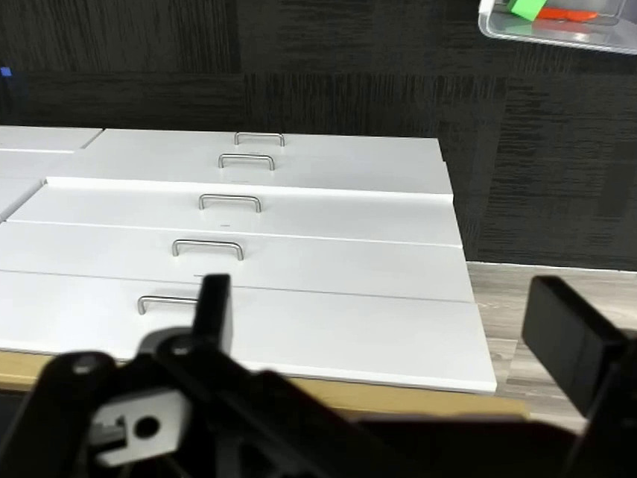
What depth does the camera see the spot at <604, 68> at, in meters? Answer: 1.226 m
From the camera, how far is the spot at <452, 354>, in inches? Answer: 25.4 in
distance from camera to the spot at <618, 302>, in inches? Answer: 60.0 in
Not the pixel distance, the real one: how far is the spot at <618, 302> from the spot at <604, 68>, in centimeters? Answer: 64.1 cm
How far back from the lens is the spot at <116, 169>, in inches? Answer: 42.2 in
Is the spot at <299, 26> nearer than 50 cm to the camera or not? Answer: No
